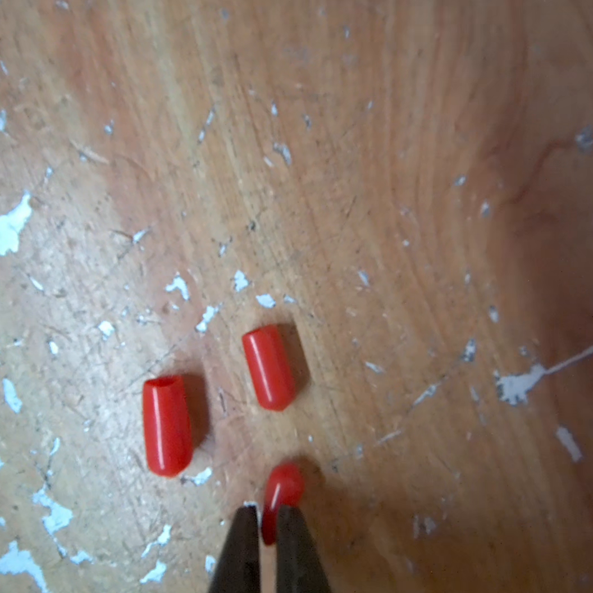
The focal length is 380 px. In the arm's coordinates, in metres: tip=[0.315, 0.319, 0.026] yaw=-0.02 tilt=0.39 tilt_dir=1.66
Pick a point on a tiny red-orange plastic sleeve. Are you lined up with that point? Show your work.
Tiny red-orange plastic sleeve: pixel (283, 489)
Spot straight below the gripper: (280, 533)
Offset right in the image ≈ 0.000 m
Offset up in the image ≈ 0.008 m
Image right, in the arm's axes = (cos(yaw), sin(yaw)) = (cos(-0.02), sin(-0.02)) = (1.000, -0.020)
Image up, in the arm's axes = (-sin(yaw), cos(yaw)) = (0.020, 1.000)
Move = offset right × image right + offset up × image up = 0.000 × (1.000, -0.020) + 0.008 × (0.020, 1.000) = (0.000, 0.008) m
Target = tip + move = (0.315, 0.319) + (0.000, 0.008) = (0.315, 0.327) m
Distance to move = √(0.000² + 0.008²) = 0.008 m
Lined up (within 0.02 m)? 0.008 < 0.02, so yes
